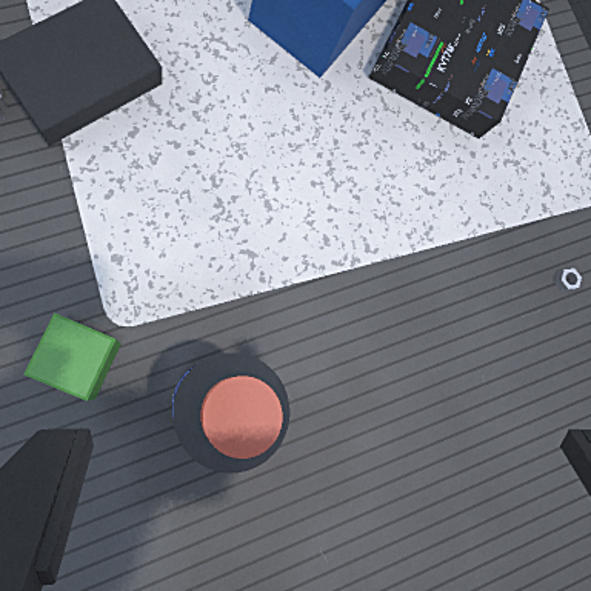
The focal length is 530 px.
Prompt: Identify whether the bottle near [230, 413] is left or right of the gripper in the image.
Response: left

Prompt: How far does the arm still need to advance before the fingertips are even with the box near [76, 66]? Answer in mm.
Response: roughly 258 millimetres

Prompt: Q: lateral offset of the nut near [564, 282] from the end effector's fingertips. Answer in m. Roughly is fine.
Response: 0.19 metres right

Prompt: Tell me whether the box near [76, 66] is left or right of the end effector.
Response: left

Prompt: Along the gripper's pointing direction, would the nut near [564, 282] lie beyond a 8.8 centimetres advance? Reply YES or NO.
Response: YES

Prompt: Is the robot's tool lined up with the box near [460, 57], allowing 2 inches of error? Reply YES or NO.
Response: NO

